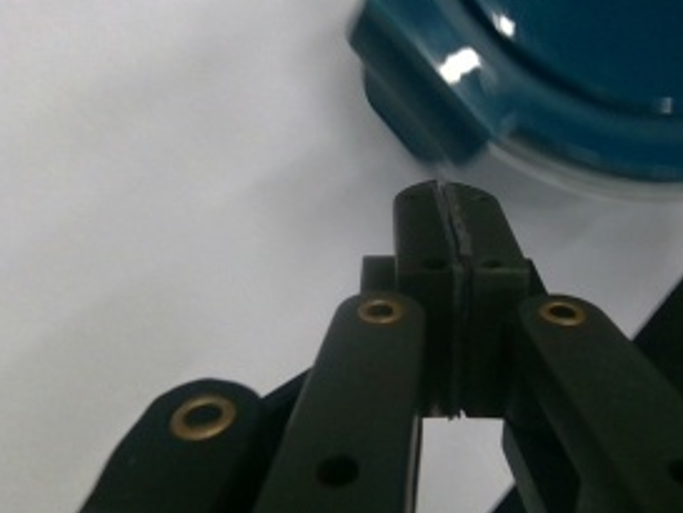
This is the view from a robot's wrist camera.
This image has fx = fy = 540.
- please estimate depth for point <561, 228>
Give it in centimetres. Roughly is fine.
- The camera sees point <561, 228> at a depth of 19 cm.
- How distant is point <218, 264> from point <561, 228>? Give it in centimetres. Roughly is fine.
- The distance separating point <561, 228> and point <218, 264> is roughly 12 cm.
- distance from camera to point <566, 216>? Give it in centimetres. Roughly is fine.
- The camera sees point <566, 216> at a depth of 19 cm.
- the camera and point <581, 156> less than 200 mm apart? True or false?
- true
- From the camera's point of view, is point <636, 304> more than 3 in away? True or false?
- true
